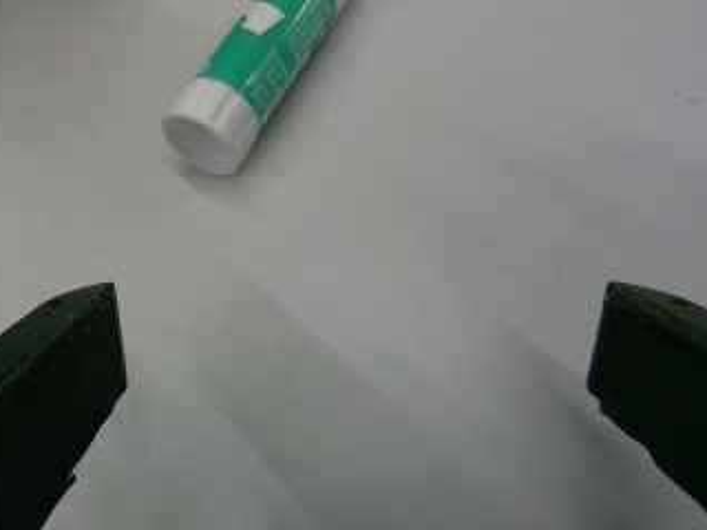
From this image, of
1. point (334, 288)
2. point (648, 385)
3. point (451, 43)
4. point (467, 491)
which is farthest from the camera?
point (451, 43)

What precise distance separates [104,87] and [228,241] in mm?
88

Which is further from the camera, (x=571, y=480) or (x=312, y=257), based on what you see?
(x=312, y=257)

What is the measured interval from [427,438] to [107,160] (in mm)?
129

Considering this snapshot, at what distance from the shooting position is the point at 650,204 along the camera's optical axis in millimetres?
136

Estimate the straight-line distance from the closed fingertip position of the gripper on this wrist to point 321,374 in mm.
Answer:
21

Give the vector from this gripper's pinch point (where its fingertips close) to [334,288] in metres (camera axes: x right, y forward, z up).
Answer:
(-0.004, 0.014, 0.000)

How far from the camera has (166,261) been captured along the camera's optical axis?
0.433 feet

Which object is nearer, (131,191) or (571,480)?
(571,480)

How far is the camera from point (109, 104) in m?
0.164

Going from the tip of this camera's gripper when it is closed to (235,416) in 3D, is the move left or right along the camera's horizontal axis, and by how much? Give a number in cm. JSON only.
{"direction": "left", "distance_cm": 2.7}

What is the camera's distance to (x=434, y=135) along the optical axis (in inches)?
5.92

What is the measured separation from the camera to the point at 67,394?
6.7 centimetres

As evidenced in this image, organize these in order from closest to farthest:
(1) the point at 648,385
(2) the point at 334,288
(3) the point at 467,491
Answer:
(1) the point at 648,385
(3) the point at 467,491
(2) the point at 334,288

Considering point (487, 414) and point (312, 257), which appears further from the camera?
point (312, 257)

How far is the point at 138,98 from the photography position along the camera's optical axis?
165 mm

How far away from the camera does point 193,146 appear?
13.6cm

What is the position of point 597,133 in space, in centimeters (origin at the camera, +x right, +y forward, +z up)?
(7.2, 14.8, 3.9)

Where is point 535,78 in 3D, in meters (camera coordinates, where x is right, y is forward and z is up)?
(0.058, 0.160, 0.060)

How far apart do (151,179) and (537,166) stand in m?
0.117

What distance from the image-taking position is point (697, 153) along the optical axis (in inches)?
5.64

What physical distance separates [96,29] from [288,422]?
0.579ft

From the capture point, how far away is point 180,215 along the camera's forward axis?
140 millimetres

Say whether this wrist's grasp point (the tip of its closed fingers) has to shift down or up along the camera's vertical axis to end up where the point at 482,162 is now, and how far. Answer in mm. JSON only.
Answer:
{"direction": "up", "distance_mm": 37}

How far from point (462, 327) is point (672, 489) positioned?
0.051 m

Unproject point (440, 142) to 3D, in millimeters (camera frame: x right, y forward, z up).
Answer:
(26, 149, 37)
